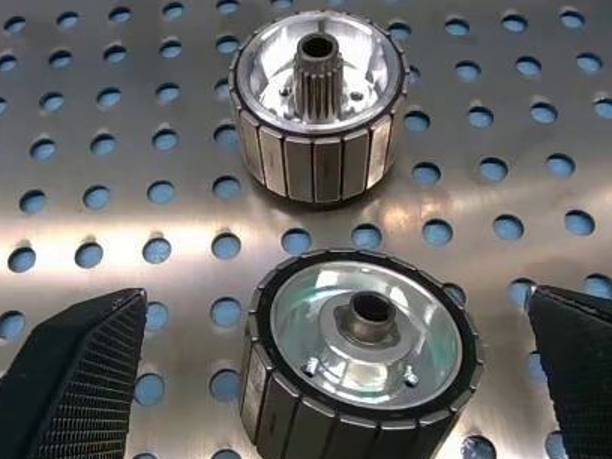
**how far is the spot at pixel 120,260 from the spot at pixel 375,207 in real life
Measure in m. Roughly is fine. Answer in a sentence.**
Between the spot at pixel 375,207 and the spot at pixel 120,260, the distance is 0.06 m.

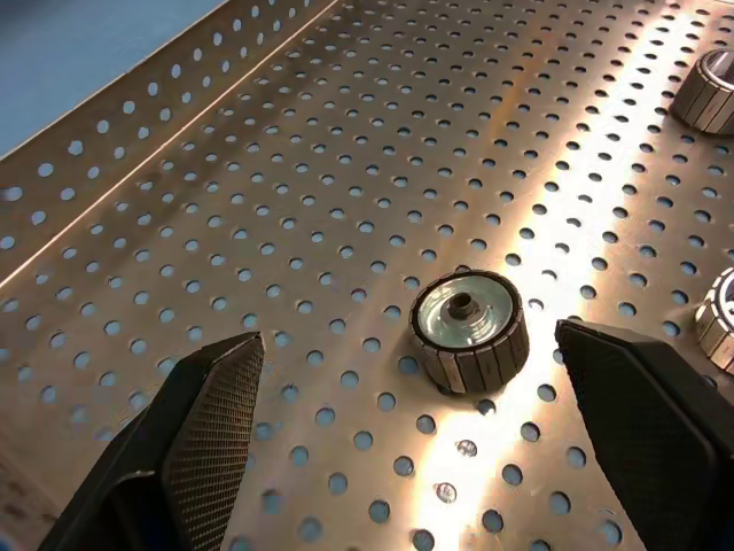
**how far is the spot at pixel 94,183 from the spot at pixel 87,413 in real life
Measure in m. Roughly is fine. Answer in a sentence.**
Between the spot at pixel 87,413 and the spot at pixel 94,183, the distance is 0.11 m.

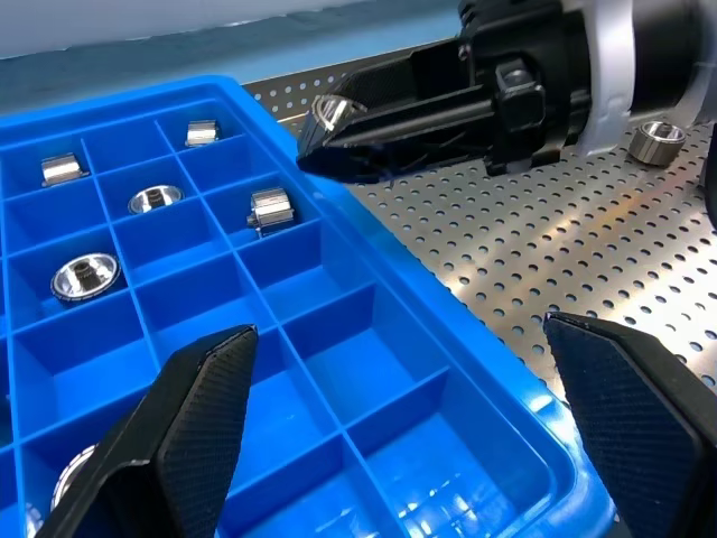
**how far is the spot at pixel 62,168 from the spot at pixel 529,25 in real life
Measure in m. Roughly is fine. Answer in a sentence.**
Between the spot at pixel 529,25 and the spot at pixel 62,168, the distance is 0.28 m.

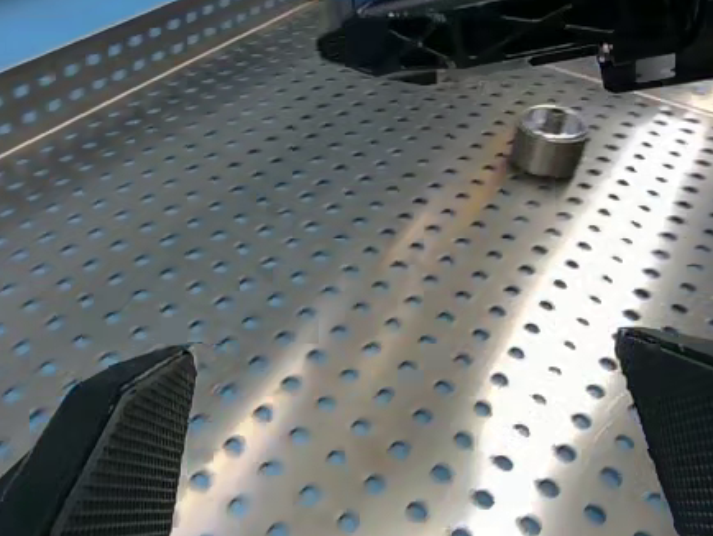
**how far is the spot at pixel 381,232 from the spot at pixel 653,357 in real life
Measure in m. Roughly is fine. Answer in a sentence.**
Between the spot at pixel 653,357 and the spot at pixel 381,232, the distance is 0.20 m.

